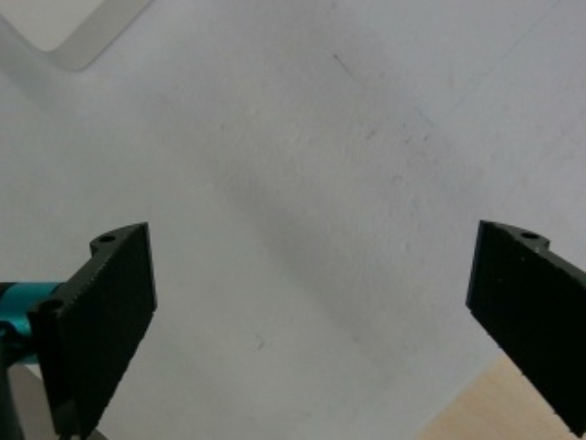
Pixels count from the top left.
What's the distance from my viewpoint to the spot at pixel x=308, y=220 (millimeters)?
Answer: 215 millimeters
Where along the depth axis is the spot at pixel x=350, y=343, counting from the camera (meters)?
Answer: 0.222 meters
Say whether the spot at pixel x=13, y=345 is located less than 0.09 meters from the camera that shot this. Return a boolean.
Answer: true
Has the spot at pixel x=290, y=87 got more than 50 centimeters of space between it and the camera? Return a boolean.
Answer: false
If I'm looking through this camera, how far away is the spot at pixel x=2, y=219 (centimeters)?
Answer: 20.0 centimeters
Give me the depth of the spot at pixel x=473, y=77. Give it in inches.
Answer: 8.6 inches
